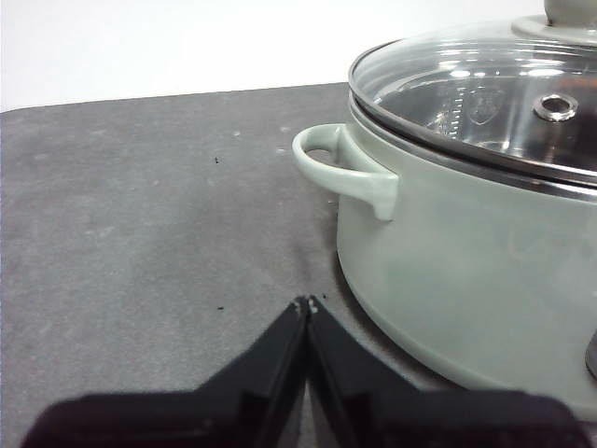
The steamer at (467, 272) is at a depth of 7.5 inches.
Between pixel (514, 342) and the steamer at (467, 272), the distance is 1.6 inches.
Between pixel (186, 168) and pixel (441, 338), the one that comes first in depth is pixel (441, 338).
